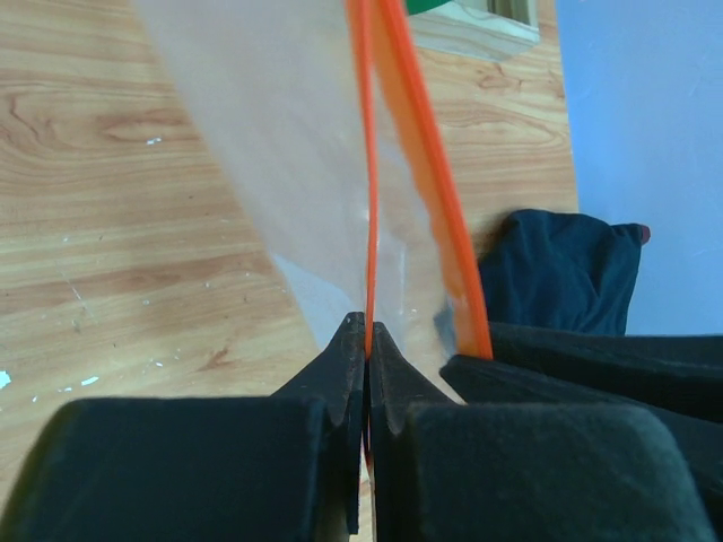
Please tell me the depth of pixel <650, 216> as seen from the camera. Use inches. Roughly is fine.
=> The depth is 23 inches.
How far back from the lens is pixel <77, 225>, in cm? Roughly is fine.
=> It's 25 centimeters away.
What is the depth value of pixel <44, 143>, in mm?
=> Around 245 millimeters.
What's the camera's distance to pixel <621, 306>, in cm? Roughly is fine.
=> Close to 53 centimeters.
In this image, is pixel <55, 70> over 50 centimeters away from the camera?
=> no
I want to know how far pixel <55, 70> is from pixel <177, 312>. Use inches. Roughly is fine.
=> My estimate is 6 inches.
